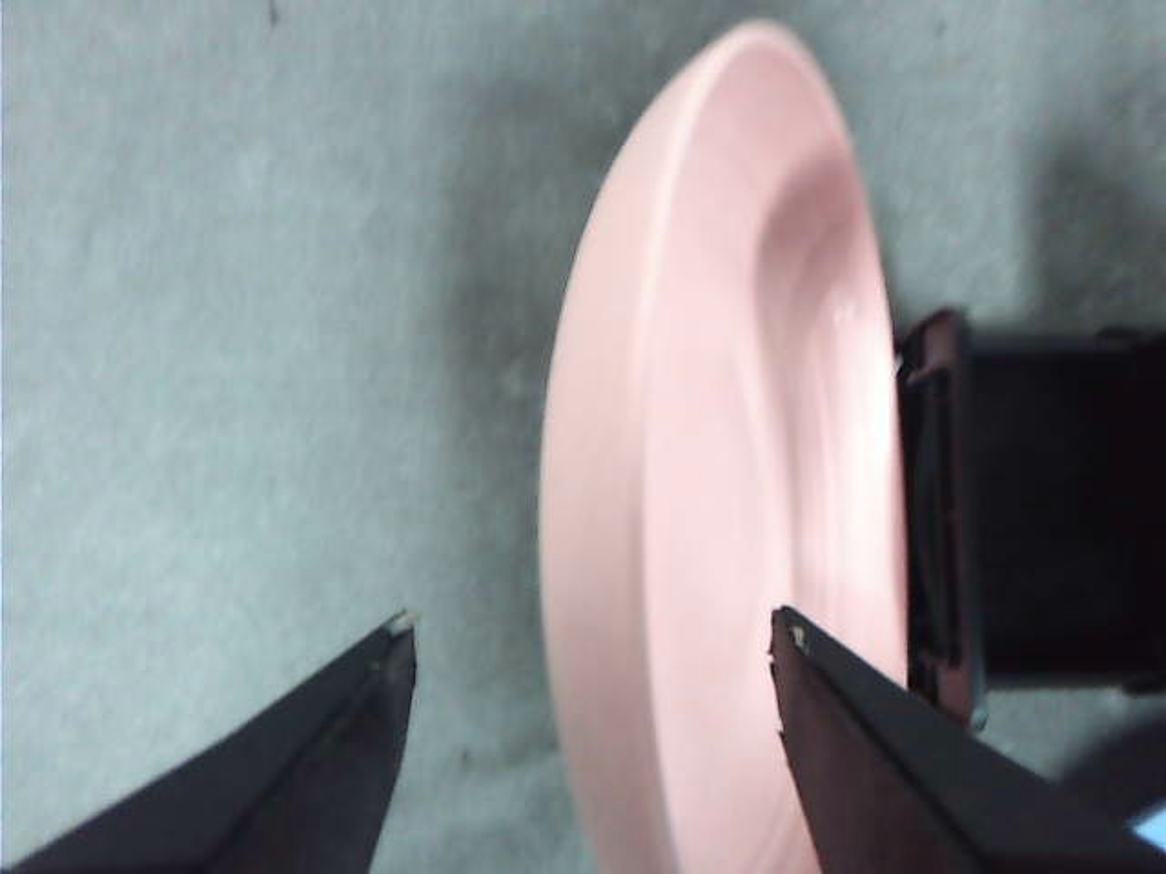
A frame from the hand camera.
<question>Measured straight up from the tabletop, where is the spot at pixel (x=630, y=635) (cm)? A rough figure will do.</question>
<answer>About 15cm.</answer>
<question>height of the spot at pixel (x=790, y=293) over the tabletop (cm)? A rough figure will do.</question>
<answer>About 3cm.</answer>
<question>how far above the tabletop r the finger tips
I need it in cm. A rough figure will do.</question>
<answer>About 16cm.</answer>
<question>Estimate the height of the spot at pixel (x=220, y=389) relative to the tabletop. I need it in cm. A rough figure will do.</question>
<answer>About 0cm.</answer>
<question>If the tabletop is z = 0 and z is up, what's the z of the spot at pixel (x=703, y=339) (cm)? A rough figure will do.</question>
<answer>About 6cm.</answer>
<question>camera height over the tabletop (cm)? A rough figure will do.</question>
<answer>About 28cm.</answer>
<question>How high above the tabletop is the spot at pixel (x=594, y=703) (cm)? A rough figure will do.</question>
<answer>About 14cm.</answer>
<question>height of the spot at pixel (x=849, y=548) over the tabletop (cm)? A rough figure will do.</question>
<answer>About 2cm.</answer>
